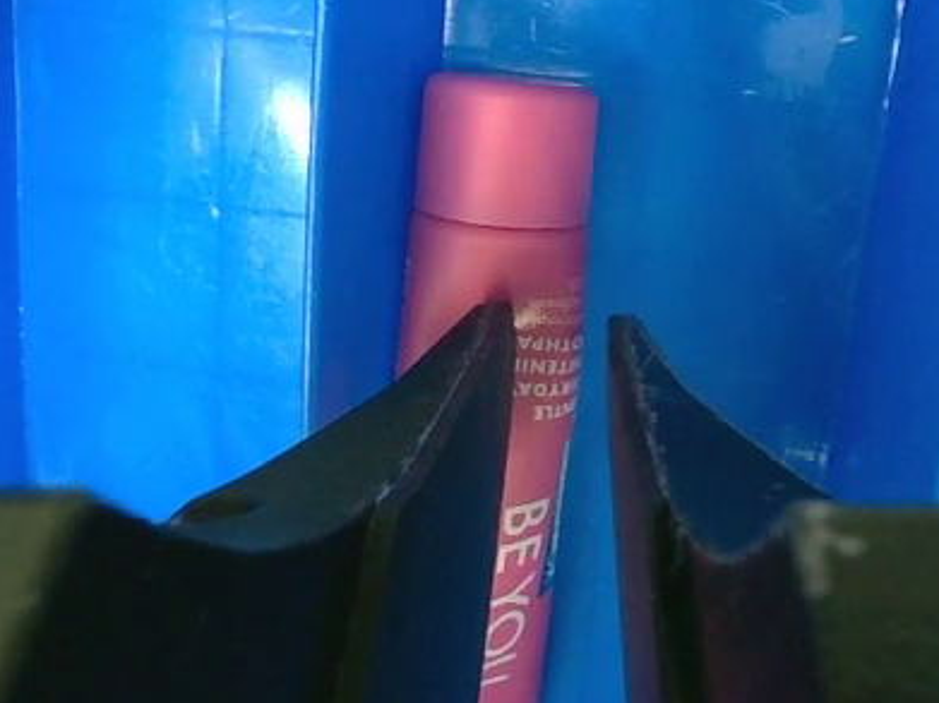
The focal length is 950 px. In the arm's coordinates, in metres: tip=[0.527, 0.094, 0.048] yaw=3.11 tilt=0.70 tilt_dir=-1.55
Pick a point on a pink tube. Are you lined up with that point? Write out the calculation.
Pink tube: pixel (505, 169)
Spot straight below the gripper: (556, 330)
Gap right in the picture ≈ -0.007 m
Gap up in the picture ≈ 0.027 m
Picture right, in the arm's axes = (cos(yaw), sin(yaw)) = (cos(3.11), sin(3.11)) = (-1.000, 0.032)
Picture up, in the arm's axes = (-sin(yaw), cos(yaw)) = (-0.032, -1.000)
Move = gap right * picture right + gap up * picture up = -0.007 * (-1.000, 0.032) + 0.027 * (-0.032, -1.000) = (0.006, -0.027) m
New position = tip + move = (0.527, 0.094) + (0.006, -0.027) = (0.533, 0.067) m
Distance to move = sqrt(0.006^2 + (-0.027)^2) = 0.028 m
Lined up (within 0.02 m)? 0.028 >= 0.02, so no
